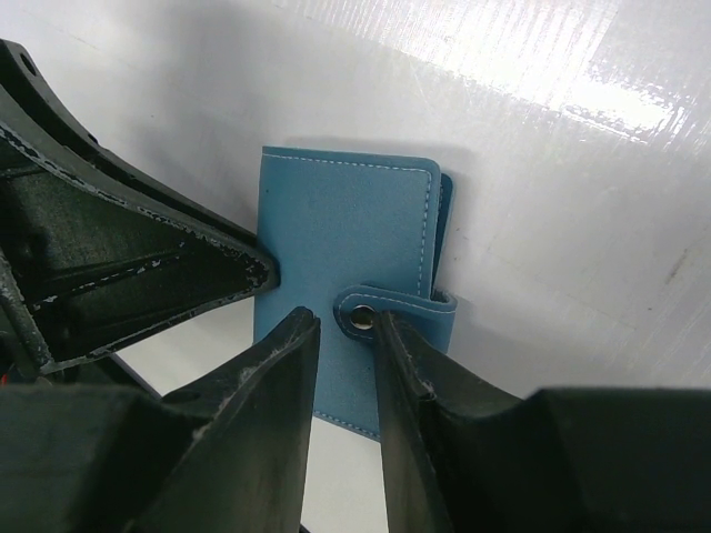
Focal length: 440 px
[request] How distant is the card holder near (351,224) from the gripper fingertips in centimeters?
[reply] It measures 3 cm.
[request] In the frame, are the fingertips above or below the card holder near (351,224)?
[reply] In the frame, the fingertips are below the card holder near (351,224).
